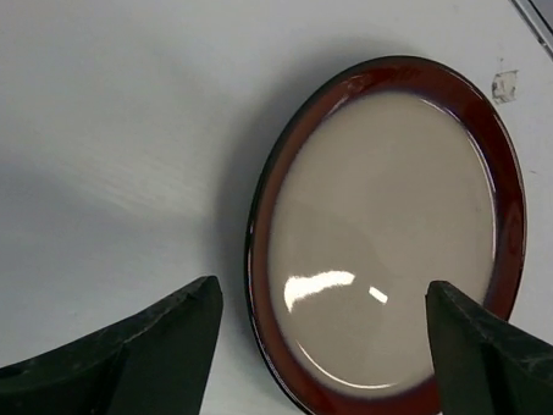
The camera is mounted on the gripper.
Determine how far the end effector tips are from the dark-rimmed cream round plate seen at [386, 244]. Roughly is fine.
approx 5 inches
